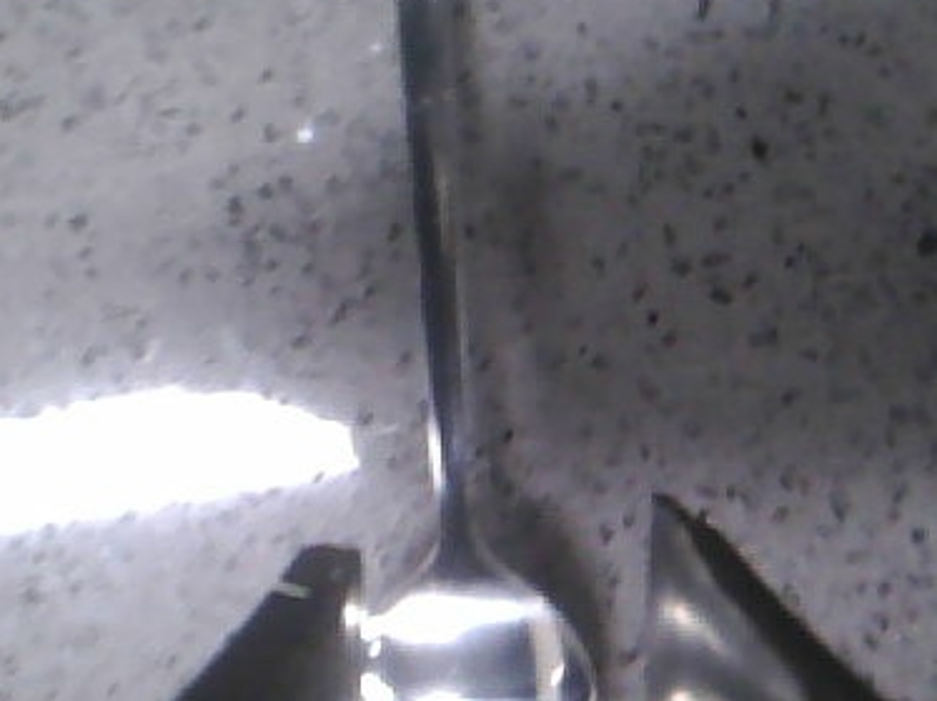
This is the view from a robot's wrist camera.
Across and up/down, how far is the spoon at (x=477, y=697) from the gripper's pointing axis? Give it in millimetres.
5 left, then 48 down
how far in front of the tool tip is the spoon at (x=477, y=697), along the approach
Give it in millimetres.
50
